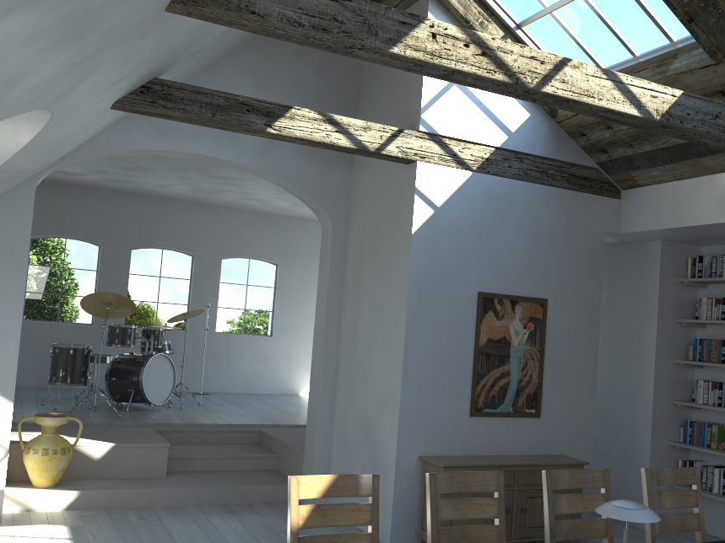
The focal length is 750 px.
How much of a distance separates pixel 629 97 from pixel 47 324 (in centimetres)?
897

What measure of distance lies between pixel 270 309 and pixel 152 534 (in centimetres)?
671

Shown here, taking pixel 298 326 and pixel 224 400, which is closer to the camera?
pixel 224 400

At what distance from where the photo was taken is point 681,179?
6.39 metres

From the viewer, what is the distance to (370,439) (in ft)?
20.7

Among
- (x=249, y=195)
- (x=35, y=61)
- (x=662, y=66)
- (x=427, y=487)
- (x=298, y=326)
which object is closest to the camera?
(x=35, y=61)

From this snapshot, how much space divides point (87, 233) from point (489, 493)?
7590 millimetres

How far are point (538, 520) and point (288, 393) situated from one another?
22.3 ft

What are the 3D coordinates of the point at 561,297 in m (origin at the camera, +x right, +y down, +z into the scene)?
(1.78, 0.23, 6.66)

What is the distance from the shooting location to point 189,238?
38.4ft

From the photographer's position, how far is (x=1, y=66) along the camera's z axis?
2646 millimetres

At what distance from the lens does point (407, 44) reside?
3802 mm

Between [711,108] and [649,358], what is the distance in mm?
3139

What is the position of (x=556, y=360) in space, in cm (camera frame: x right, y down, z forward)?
(173, 79, 662)

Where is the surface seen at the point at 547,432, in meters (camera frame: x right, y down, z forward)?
(1.63, 1.42, 6.55)

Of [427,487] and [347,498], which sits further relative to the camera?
[347,498]

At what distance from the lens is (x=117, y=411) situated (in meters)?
8.83

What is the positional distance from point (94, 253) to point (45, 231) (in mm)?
742

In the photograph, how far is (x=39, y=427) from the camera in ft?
24.6

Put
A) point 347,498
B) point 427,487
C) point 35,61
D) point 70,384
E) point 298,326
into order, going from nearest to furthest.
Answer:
1. point 35,61
2. point 427,487
3. point 347,498
4. point 70,384
5. point 298,326

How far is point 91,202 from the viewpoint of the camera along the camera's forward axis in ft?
36.4

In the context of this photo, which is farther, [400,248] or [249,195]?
[249,195]

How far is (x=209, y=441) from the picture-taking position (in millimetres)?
8189
